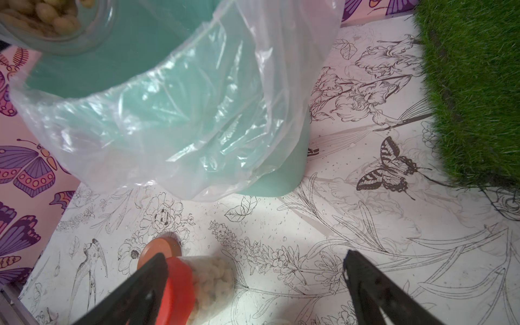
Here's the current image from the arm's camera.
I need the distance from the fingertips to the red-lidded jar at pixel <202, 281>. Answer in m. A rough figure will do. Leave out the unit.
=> 0.16
